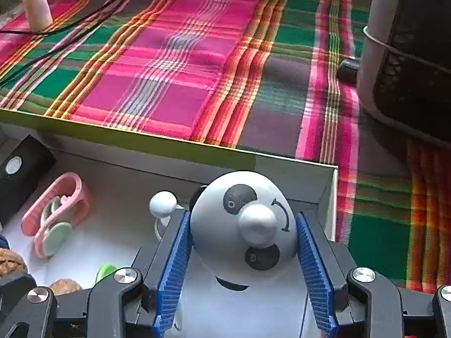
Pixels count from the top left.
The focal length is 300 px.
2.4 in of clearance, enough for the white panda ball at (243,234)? Yes
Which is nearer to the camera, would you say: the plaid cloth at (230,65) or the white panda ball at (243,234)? white panda ball
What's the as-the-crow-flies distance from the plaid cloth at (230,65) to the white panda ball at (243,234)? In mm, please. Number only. 162
